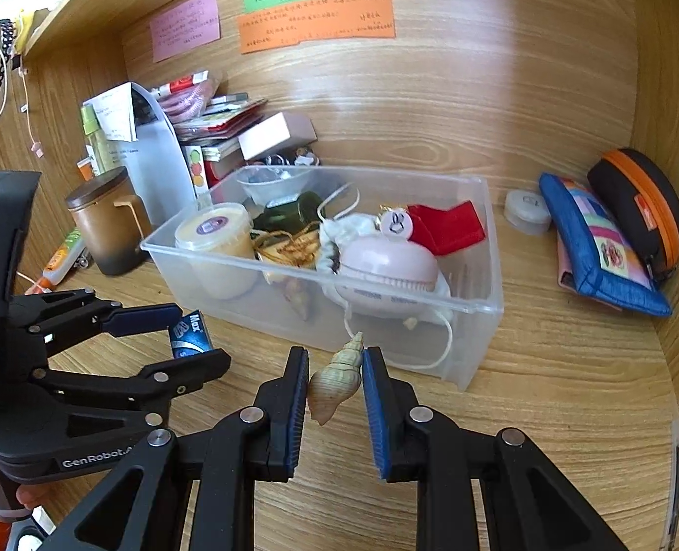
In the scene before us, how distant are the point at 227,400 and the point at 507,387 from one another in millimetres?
189

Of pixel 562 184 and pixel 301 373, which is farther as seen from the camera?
pixel 562 184

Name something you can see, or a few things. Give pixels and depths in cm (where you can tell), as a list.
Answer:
- black case [641,207]
- clear plastic bin [479,315]
- pale spiral shell [334,378]: 11.2 cm
- blue pouch [597,247]

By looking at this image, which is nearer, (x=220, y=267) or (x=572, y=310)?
(x=220, y=267)

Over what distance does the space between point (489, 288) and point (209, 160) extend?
1.088 feet

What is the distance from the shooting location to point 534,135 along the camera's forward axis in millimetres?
284

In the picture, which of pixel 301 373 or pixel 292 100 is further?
pixel 292 100

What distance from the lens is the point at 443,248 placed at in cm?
19.7

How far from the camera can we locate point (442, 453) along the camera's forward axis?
6.1cm

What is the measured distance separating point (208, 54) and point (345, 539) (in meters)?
0.548

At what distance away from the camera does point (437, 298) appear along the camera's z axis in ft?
0.457

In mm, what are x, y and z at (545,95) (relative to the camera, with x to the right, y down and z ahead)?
(241, -212, 247)

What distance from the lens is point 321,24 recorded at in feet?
0.905

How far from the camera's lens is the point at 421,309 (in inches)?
5.76

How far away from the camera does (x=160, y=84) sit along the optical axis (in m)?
0.374

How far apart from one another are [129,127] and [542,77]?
46.3 cm

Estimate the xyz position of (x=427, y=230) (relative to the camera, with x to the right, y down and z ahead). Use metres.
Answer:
(0.064, -0.033, 0.213)

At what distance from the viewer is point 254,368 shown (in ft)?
0.669
